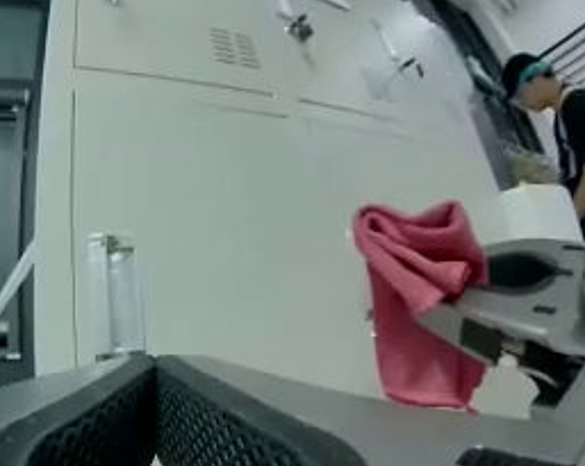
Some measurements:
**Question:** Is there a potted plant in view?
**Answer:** No, none is visible.

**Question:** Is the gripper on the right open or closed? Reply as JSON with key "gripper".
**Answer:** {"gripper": "closed"}

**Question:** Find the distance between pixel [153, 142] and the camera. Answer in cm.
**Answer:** 30

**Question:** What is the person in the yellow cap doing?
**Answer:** The cap is black, not yellow; they appear to be looking down.

